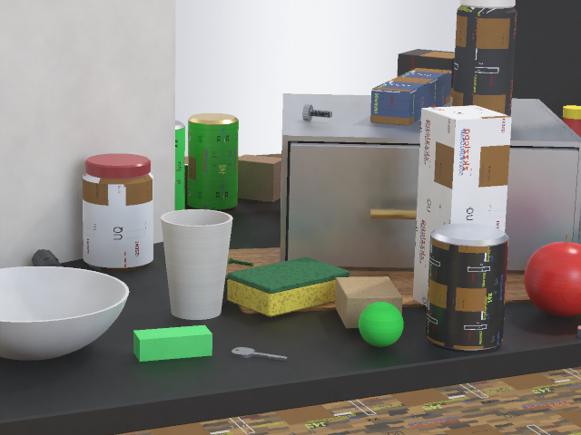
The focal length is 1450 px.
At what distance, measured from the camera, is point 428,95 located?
1.741m

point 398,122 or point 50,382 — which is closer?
point 50,382

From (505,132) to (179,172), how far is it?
0.534 m

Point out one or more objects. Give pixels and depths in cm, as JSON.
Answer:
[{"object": "box", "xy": [409, 96], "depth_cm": 166.0}]

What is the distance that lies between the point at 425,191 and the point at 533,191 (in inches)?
6.82

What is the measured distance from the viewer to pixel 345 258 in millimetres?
1611

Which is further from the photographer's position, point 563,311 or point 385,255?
point 385,255

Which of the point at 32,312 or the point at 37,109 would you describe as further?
the point at 37,109

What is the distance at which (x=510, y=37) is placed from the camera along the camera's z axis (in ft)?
5.516

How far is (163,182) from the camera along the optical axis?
1725mm

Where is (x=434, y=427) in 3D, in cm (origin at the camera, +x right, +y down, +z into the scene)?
(34.0, 49.6, 341.6)

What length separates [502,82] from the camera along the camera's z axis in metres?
1.687

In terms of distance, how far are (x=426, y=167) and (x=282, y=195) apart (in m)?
0.199

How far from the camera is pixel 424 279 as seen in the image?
4.904 ft

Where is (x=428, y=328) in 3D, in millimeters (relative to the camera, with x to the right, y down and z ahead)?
(132, 107, 1388)

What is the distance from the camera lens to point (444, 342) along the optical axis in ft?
4.490

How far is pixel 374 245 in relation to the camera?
1.608 metres

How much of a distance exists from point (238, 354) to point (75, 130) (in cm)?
40.7
